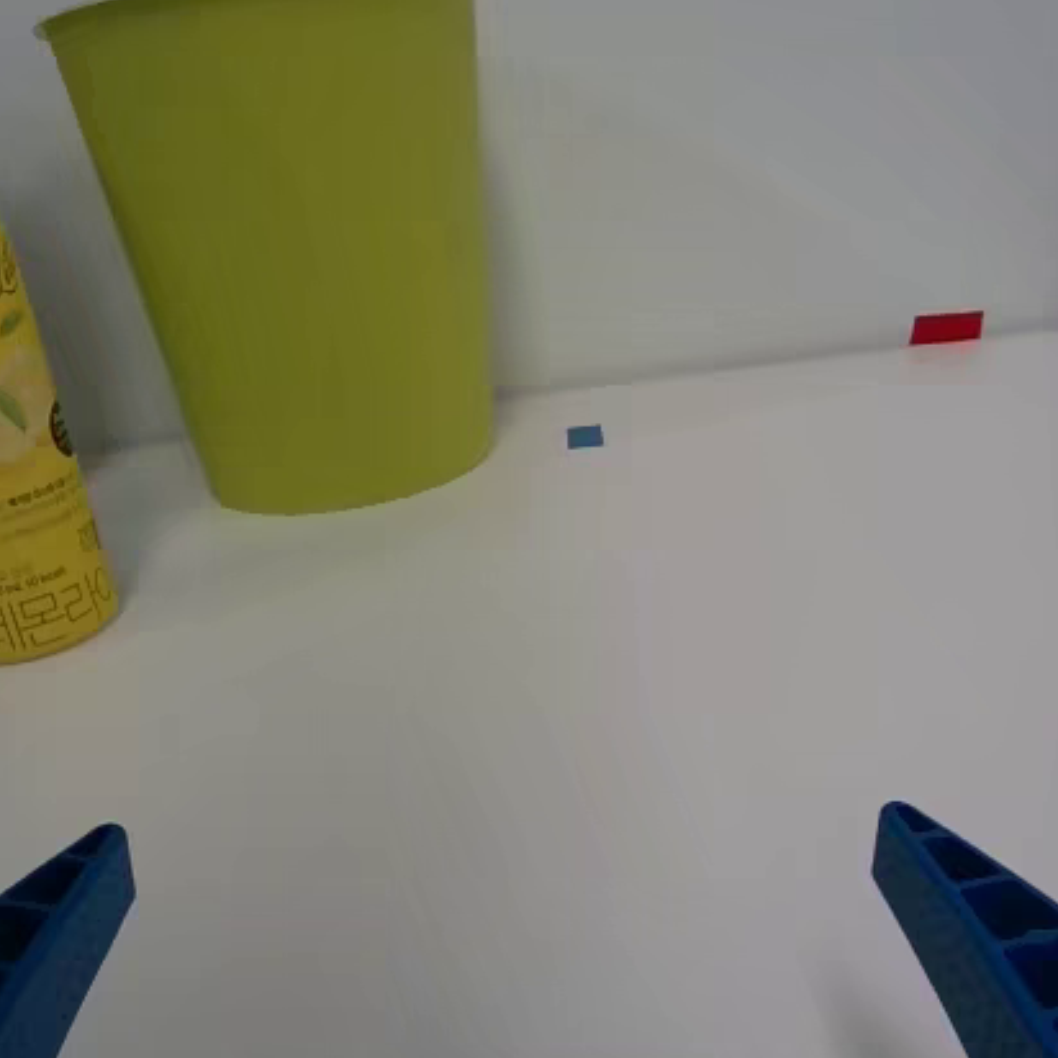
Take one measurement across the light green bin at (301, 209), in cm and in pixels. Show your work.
Actual span ≈ 16.6 cm
Opposite edges: (130, 255), (483, 225)
Apparent span = √((483 - 130)² + (255 - 225)²) = 354 px
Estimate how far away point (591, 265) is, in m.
0.618
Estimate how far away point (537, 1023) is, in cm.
20.0
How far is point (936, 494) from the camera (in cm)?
41.8
